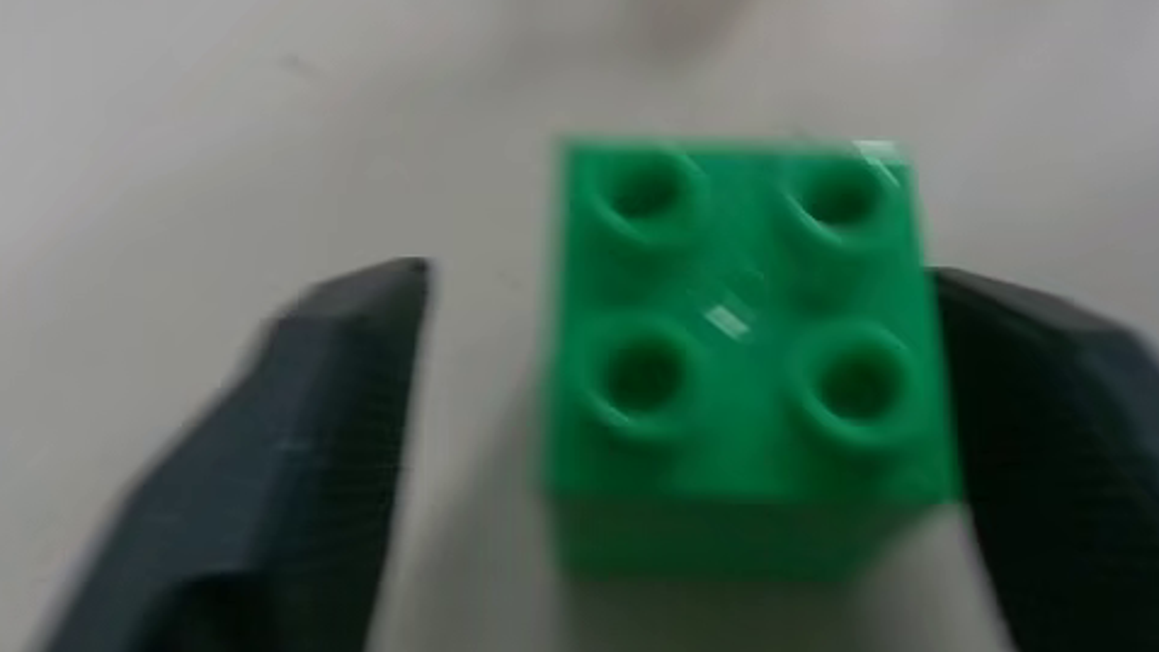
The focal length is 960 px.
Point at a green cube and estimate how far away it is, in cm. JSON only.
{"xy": [735, 355], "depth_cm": 8.0}
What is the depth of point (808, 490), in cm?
7.6
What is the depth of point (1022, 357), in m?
0.082
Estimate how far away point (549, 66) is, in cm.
13.8
